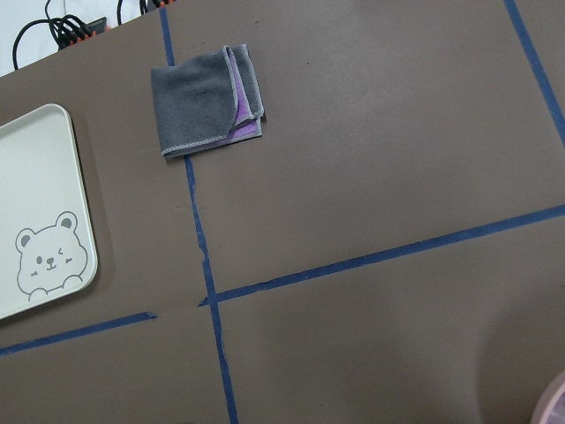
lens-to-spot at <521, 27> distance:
43.2 centimeters
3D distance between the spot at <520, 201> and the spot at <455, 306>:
12.3 centimeters
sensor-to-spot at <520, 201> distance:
40.5 centimeters
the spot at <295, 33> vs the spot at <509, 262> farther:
the spot at <295, 33>
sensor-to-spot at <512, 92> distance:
42.3 centimeters
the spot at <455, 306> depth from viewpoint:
40.5 centimeters
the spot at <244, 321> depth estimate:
45.7 centimeters
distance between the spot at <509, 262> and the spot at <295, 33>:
35.3 centimeters
